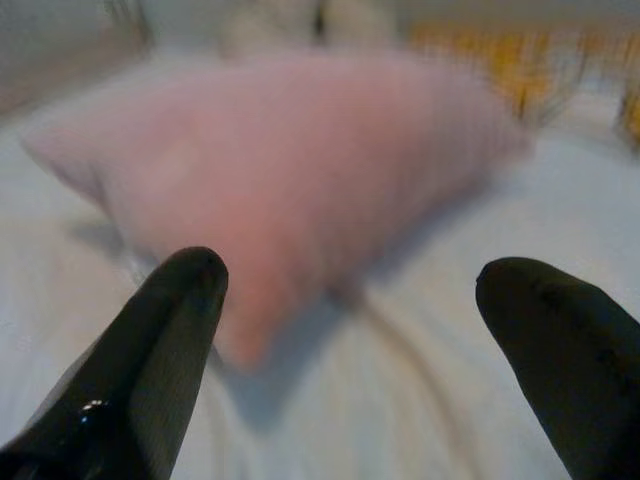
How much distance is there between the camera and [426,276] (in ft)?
1.15

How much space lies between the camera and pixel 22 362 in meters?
0.28

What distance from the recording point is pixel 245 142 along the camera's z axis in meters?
0.26

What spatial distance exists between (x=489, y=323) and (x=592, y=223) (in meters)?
0.41

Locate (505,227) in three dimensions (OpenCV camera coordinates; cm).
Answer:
(19.1, -1.2, 41.7)

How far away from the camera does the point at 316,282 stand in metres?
0.26

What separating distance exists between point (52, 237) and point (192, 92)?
0.702ft

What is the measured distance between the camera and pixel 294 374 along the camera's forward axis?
28.0 cm

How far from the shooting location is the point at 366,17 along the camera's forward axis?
107.5cm

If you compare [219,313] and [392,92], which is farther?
[392,92]

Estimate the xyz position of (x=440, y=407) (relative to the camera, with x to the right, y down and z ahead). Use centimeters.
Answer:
(7.9, 10.8, 26.4)

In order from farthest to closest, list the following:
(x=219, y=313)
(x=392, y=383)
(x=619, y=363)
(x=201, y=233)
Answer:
(x=392, y=383) → (x=201, y=233) → (x=219, y=313) → (x=619, y=363)

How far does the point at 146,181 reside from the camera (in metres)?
0.25

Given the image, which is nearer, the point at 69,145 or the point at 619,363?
the point at 619,363

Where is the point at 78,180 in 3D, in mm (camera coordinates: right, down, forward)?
(-187, -46, 319)

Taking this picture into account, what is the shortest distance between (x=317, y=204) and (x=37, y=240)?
0.969ft

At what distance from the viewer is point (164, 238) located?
0.784 ft

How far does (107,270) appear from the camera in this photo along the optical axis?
1.162 ft

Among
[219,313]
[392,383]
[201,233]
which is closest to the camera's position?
[219,313]

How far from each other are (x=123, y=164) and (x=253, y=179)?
94 mm

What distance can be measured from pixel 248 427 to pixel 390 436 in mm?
88

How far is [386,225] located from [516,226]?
0.603 feet

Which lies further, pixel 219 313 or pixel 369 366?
pixel 369 366
